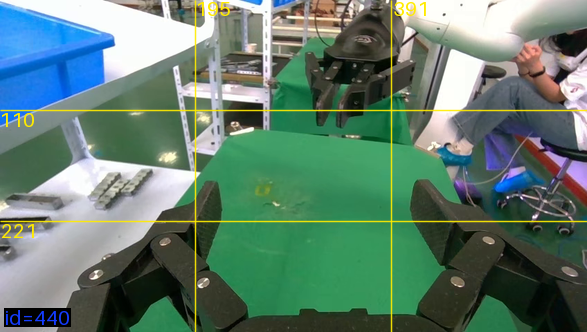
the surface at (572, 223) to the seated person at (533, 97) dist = 0.86 metres
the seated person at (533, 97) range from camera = 1.63 metres
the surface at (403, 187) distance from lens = 0.70 metres
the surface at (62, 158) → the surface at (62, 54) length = 2.55 metres
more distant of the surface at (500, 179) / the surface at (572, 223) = the surface at (500, 179)
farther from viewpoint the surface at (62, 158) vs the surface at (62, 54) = the surface at (62, 158)
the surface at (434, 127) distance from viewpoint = 1.94 metres
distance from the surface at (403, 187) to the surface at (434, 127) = 1.43 metres
